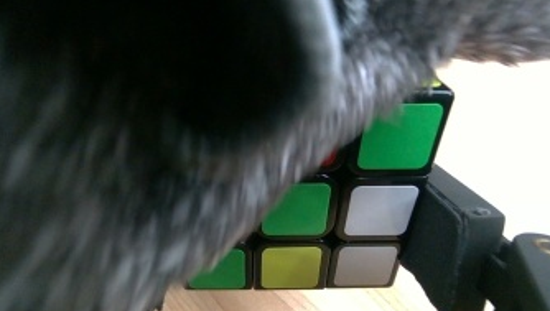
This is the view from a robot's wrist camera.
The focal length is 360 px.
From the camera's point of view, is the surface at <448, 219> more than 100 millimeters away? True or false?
False
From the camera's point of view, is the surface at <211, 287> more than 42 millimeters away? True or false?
True
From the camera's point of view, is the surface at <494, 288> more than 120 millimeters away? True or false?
False
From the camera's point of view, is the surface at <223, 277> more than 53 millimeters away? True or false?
True
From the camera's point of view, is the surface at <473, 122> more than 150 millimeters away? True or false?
True
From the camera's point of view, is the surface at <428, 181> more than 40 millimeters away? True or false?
True
